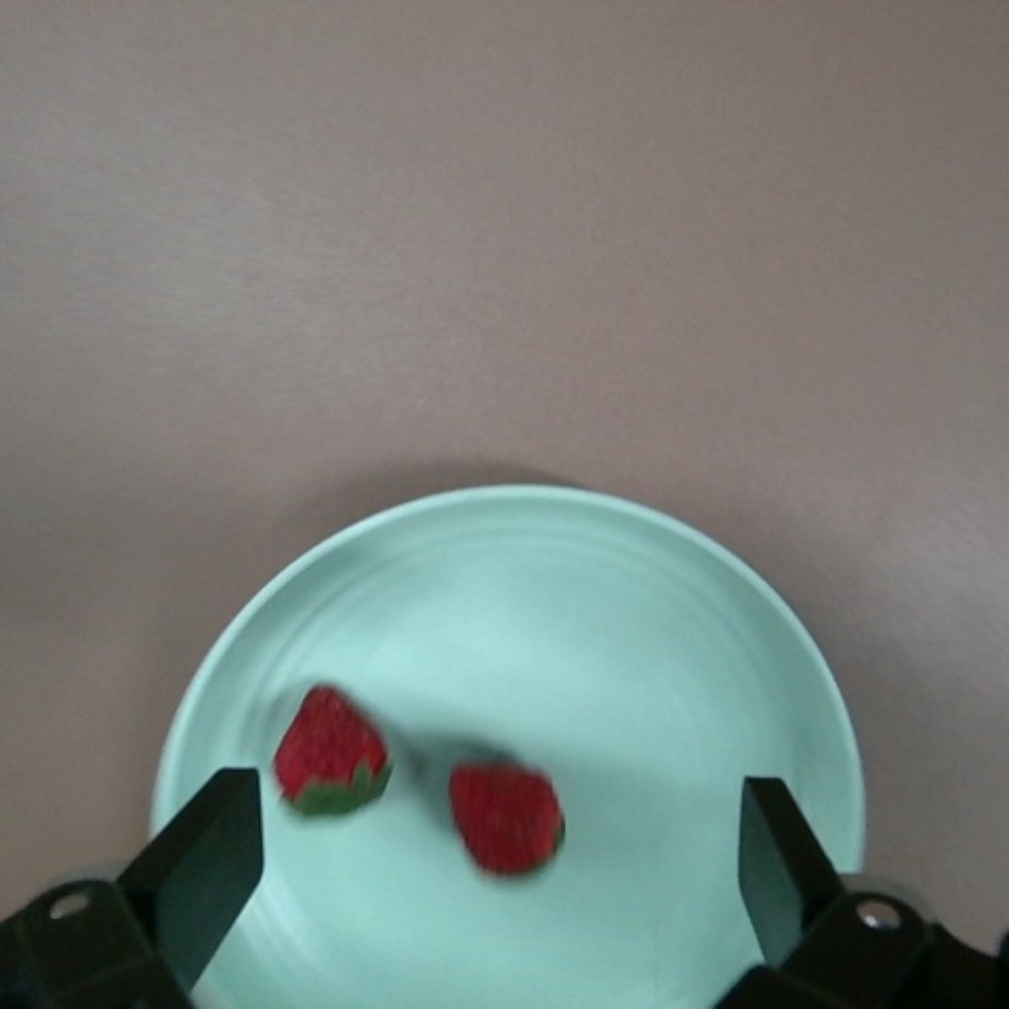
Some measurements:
the strawberry seen at x=333, y=768 how wide
Reply in plain English.
The width of the strawberry seen at x=333, y=768 is 0.030m.
Estimate the camera's range to the mint-green plate. Reply in plain English.
From where the picture was taken, the mint-green plate is about 0.246m away.
